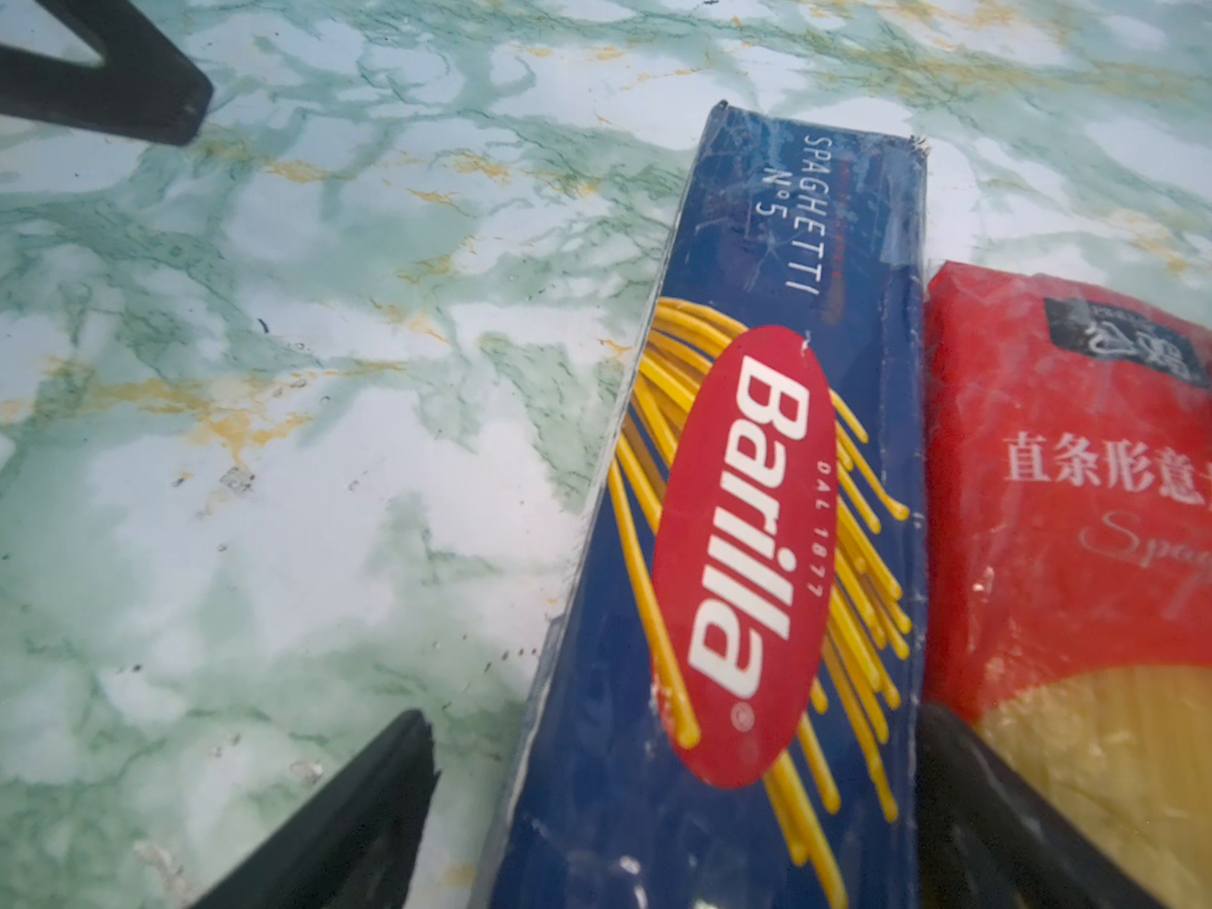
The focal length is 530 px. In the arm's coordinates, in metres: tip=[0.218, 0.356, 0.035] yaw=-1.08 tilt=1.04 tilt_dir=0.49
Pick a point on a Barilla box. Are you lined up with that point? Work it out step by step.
Barilla box: pixel (763, 463)
Going straight down, the gripper lands at: (662, 736)
Error right in the image ~ 0.019 m
Error up in the image ~ 0.042 m
Image right, in the arm's axes = (cos(yaw), sin(yaw)) = (cos(-1.08), sin(-1.08)) = (0.471, -0.882)
Image up, in the arm's axes = (-sin(yaw), cos(yaw)) = (0.882, 0.471)
Move = error right * image right + error up * image up = 0.019 * (0.471, -0.882) + 0.042 * (0.882, 0.471) = (0.046, 0.003) m
New position = tip + move = (0.218, 0.356) + (0.046, 0.003) = (0.264, 0.359) m
Distance to move = sqrt(0.046**2 + 0.003**2) = 0.046 m
Lined up (within 0.02 m)? 0.046 >= 0.02, so no
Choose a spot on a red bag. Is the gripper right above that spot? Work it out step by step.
Red bag: pixel (1087, 497)
Going straight down, the gripper lands at: (662, 736)
Error right in the image ~ 0.084 m
Error up in the image ~ 0.039 m
Image right, in the arm's axes = (cos(yaw), sin(yaw)) = (cos(-1.08), sin(-1.08)) = (0.471, -0.882)
Image up, in the arm's axes = (-sin(yaw), cos(yaw)) = (0.882, 0.471)
Move = error right * image right + error up * image up = 0.084 * (0.471, -0.882) + 0.039 * (0.882, 0.471) = (0.074, -0.056) m
New position = tip + move = (0.218, 0.356) + (0.074, -0.056) = (0.292, 0.300) m
Distance to move = sqrt(0.074**2 + (-0.056)**2) = 0.093 m
Lined up (within 0.02 m)? 0.093 >= 0.02, so no
